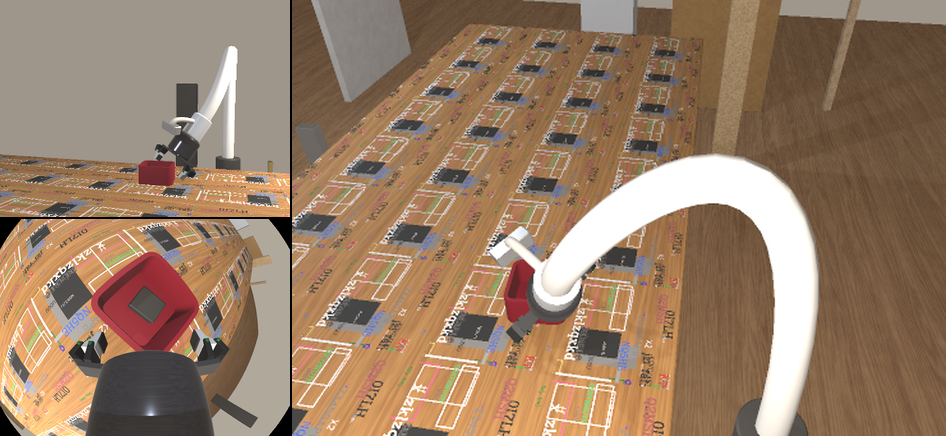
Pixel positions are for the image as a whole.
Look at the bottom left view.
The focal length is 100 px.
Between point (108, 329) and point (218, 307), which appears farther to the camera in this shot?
point (218, 307)

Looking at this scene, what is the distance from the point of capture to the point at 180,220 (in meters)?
0.152

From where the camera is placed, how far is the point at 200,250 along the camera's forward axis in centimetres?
17.3

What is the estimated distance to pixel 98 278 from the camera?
0.394 feet

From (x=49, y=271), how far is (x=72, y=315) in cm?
9.0

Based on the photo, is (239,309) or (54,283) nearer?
(54,283)

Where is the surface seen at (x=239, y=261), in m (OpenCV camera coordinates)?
(0.453, -0.316, 0.260)

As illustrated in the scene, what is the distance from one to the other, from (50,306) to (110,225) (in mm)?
172

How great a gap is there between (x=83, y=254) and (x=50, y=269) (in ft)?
0.198

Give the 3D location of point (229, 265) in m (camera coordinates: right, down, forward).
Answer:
(0.284, -0.210, 0.217)

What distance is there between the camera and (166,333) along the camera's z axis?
0.123m

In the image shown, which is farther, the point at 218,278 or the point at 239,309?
the point at 239,309

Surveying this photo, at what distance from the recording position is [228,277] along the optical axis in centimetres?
21.1

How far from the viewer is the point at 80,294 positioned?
115mm

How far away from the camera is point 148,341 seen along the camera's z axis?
0.477 ft

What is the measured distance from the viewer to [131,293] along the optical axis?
5.24 inches

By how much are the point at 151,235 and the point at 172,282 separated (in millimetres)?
123
